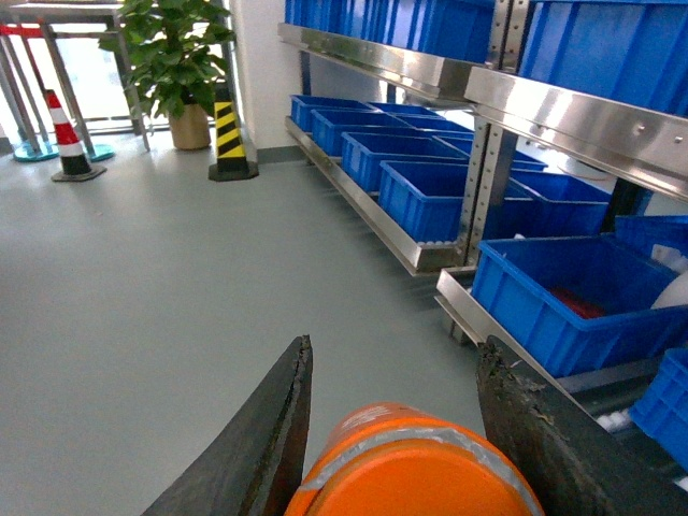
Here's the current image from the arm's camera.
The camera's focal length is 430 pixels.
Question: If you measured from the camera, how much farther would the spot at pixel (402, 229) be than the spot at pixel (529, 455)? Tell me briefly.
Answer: Around 1.38 metres, I think.

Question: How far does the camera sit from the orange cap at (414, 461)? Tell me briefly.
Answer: Estimated at 0.06 metres.

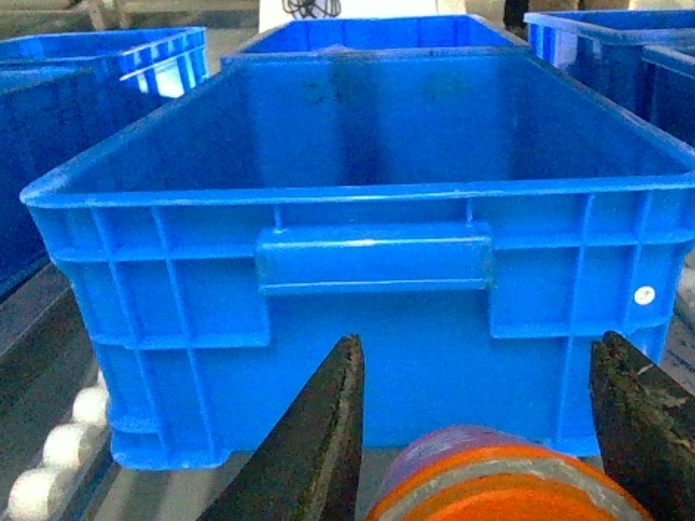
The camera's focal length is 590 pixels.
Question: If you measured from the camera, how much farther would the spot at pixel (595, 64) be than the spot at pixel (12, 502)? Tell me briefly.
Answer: Around 0.36 metres, I think.

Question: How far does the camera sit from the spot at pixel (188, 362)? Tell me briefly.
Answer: Estimated at 0.30 metres.

